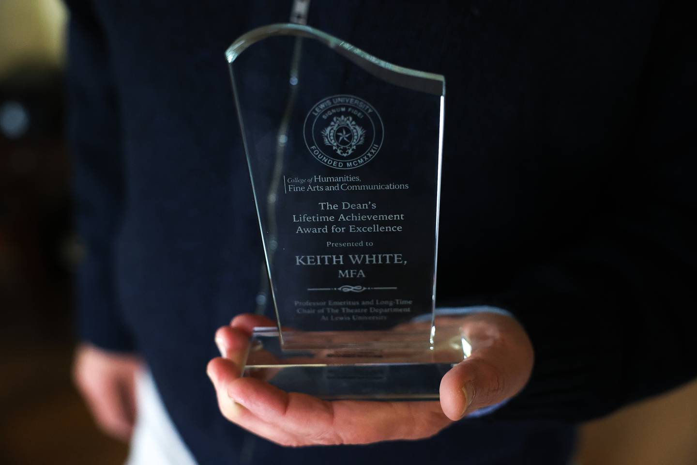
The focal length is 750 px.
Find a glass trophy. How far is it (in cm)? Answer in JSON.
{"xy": [345, 216], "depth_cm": 34.5}
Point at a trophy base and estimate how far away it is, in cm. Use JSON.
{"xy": [356, 362], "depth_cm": 35.8}
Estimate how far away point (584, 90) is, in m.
0.383
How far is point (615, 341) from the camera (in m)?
0.385
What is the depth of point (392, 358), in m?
0.362
